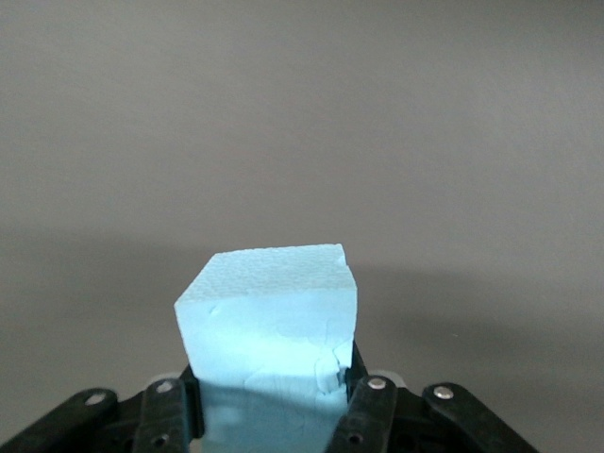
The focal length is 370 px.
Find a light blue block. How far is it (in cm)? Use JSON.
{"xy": [267, 315], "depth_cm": 11.7}
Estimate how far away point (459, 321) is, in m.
0.383
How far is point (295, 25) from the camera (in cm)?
33.1
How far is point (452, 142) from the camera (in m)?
0.351
